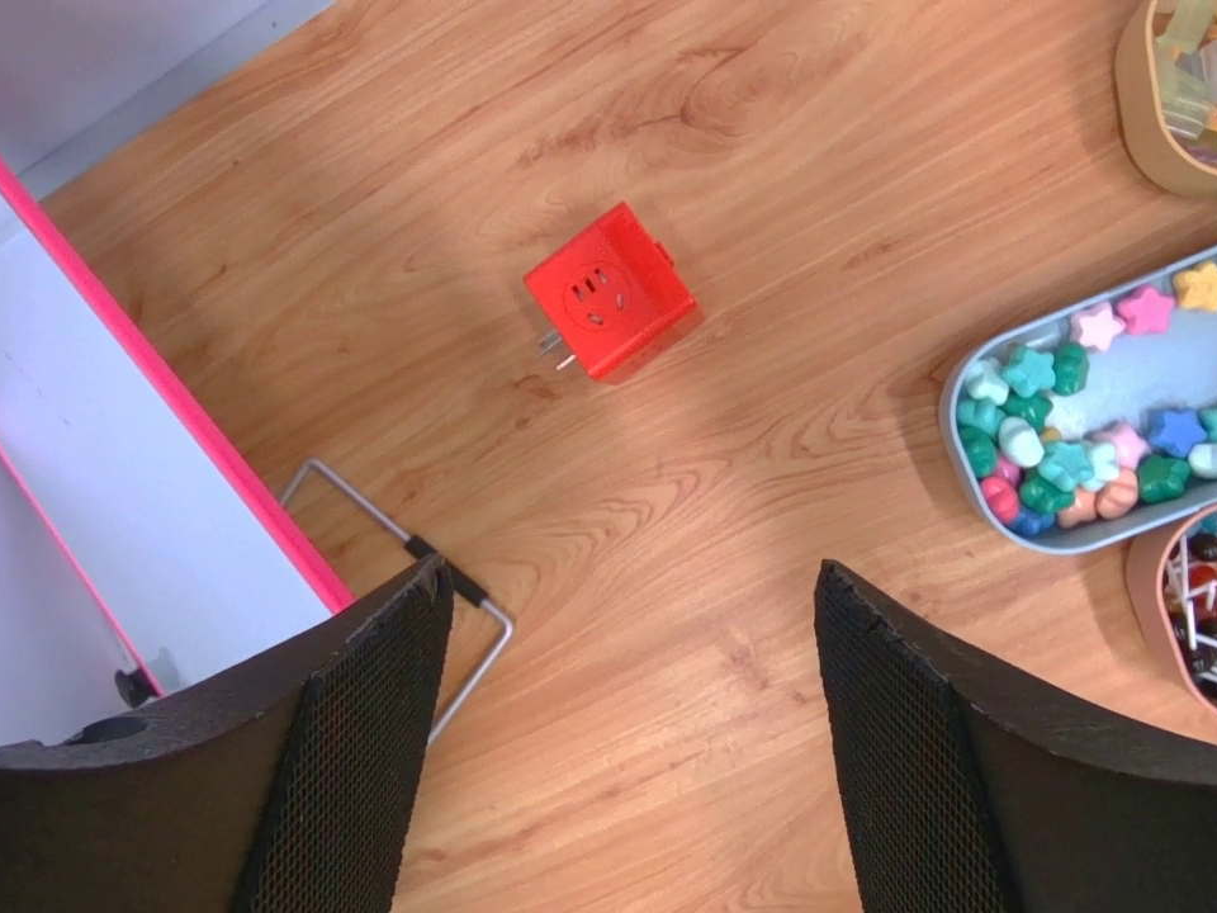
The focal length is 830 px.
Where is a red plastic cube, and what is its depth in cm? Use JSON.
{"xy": [610, 292], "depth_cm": 37.2}
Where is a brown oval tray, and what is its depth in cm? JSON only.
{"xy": [1142, 605], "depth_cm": 37.8}
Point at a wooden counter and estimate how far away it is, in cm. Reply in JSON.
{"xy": [725, 553], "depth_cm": 42.9}
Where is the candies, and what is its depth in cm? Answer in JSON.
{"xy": [1175, 433], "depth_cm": 36.7}
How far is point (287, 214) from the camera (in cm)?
46.1
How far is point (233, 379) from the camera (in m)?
0.472
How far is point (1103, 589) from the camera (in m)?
0.398
